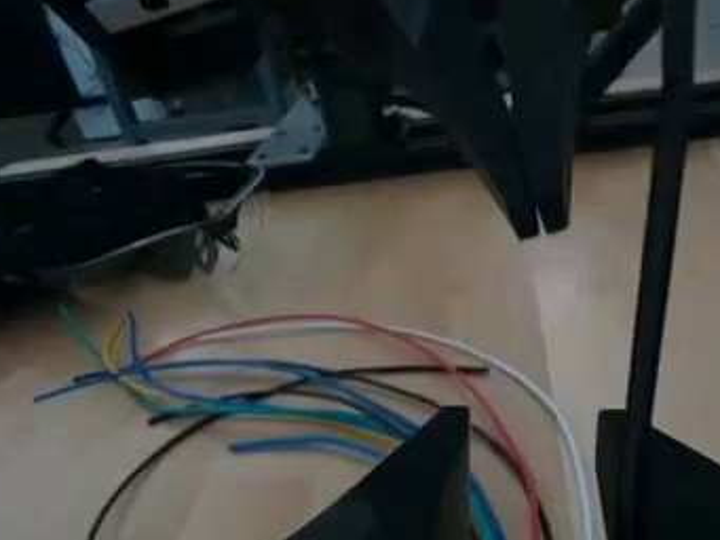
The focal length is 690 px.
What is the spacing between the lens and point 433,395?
26.9 cm

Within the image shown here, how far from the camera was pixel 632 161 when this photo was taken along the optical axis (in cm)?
43.7

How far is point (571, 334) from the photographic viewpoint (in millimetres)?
285

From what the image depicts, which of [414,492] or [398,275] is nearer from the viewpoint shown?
[414,492]

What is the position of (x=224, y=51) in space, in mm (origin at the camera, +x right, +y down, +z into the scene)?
(-34, -57, 191)

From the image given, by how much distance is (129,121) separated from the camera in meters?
2.926

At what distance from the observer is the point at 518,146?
4.74 inches

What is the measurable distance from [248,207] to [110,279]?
0.348 ft

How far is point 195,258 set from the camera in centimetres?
41.8

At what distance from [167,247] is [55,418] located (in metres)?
0.124

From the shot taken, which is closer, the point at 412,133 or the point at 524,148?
the point at 524,148

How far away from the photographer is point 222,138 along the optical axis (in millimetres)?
683

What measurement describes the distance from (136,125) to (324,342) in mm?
2824

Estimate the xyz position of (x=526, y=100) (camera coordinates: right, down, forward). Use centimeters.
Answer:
(2.9, -2.9, 11.8)

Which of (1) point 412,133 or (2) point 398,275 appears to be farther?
(1) point 412,133

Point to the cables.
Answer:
[328,408]

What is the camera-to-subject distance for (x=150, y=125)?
304.5 cm

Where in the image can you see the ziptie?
[653, 249]

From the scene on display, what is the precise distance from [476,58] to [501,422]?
6.18 inches
